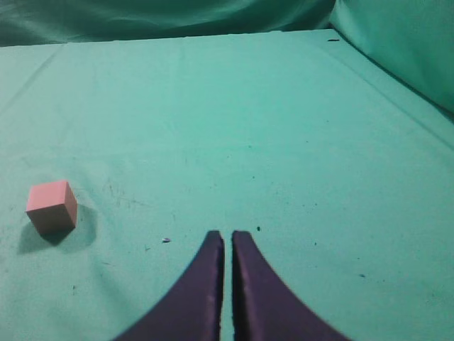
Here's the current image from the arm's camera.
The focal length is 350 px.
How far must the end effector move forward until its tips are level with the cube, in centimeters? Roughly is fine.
15
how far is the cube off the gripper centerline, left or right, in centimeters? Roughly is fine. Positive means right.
-14
